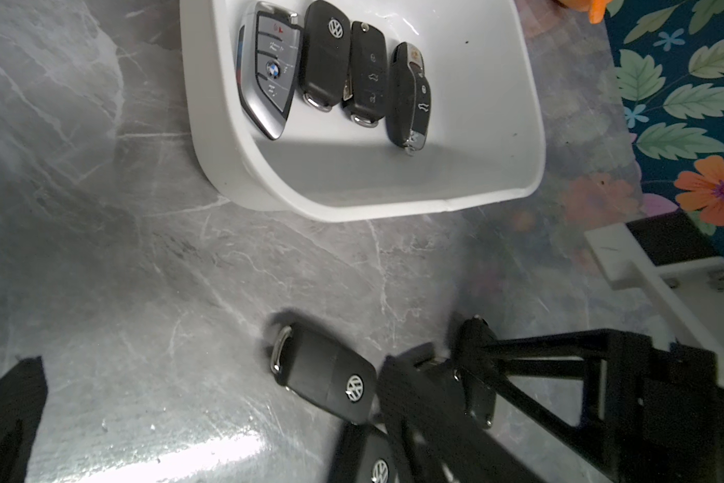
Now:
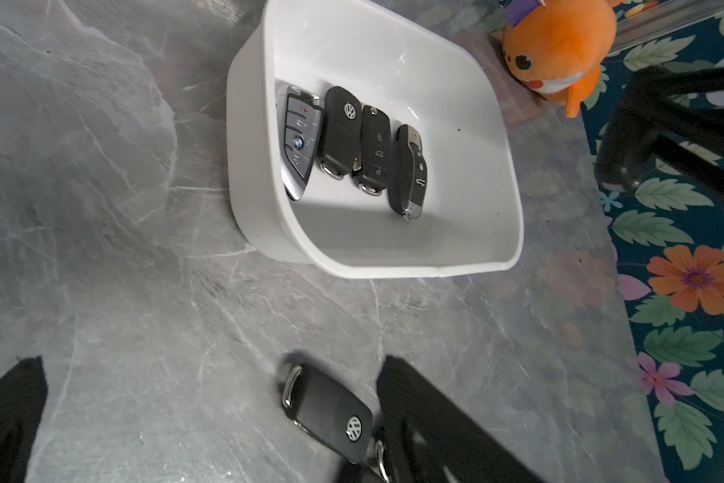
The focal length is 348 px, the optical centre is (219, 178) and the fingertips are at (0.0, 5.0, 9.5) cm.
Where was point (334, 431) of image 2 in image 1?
[332, 393]
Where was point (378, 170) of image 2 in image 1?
[372, 96]
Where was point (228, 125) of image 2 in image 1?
[184, 56]
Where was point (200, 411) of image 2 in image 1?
[174, 388]
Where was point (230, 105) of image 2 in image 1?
[183, 31]
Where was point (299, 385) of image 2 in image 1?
[289, 348]
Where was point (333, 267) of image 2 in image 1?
[321, 212]
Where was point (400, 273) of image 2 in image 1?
[403, 210]
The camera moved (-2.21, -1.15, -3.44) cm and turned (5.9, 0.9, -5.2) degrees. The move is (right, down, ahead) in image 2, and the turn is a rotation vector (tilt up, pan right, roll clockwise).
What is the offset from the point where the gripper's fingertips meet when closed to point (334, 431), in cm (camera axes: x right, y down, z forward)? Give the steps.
Match in image 1: (332, 393)
Lens distortion: small, but non-square pixels can throw off triangulation
Depth by eye: about 20.5 cm
Right of the camera: about 6.8 cm
Down from the camera: about 14.0 cm
From the fingertips = (right, down, depth) - fingertips = (6.8, 14.0, 20.5) - (0.0, 5.0, 9.5) = (6.8, 9.0, 11.0) cm
Between the fingers? no
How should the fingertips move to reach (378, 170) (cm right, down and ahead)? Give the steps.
Match in image 1: (372, 96)
Lens distortion: small, but non-square pixels can throw off triangulation
Depth by eye: about 27.0 cm
Right of the camera = (x - centre x) * depth / focal length = (378 - 219) * 27.0 / 348 = 12.3 cm
Down from the camera = (y - centre y) * depth / focal length = (170 - 178) * 27.0 / 348 = -0.6 cm
From the fingertips = (right, down, depth) - fingertips = (12.3, -0.6, 27.0) - (0.0, 5.0, 9.5) = (12.3, -5.6, 17.5) cm
Between the fingers? no
